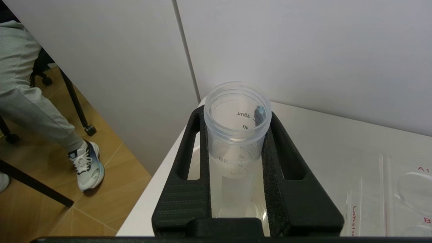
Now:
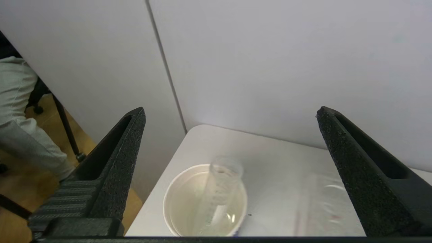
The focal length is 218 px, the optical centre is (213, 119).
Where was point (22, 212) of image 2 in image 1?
[32, 183]
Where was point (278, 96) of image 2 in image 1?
[326, 50]
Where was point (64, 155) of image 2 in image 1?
[72, 127]
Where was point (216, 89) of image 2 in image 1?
[241, 43]
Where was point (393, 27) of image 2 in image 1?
out of view
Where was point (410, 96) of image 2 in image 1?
out of view
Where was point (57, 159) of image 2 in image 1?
[64, 131]
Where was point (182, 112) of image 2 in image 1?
[195, 76]
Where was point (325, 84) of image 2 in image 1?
[405, 28]
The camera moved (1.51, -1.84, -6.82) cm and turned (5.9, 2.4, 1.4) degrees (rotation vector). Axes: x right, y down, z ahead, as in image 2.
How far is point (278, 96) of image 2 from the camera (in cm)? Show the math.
Match in image 1: (326, 50)
Lens distortion: small
With the camera's turn undone = (326, 50) rotated by (-5.9, -2.4, -1.4) degrees = (310, 73)
Shift in x = 310 − 278 = 32 px
Pixels from centre = 310 − 213 = 97 px
Depth = (focal length × move right − pixels from centre × move ahead) / shift = (218 × 1.51 − 97 × (-6.82)) / 32 = (329.18 − (-661.54)) / 32 = 990.72 / 32 = 31.0 cm
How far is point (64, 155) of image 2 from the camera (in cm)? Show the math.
Match in image 1: (72, 127)
Lens distortion: small
With the camera's turn undone = (72, 127) rotated by (-5.9, -2.4, -1.4) degrees = (58, 154)
Shift in x = 58 − 64 = -6 px, too small to triangulate
Depth ≈ 109.6 cm
